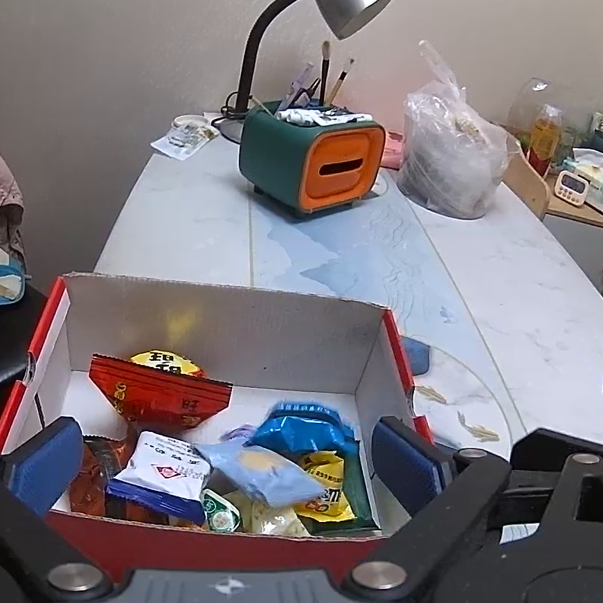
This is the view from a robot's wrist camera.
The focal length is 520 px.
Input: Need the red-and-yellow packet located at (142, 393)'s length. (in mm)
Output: 98
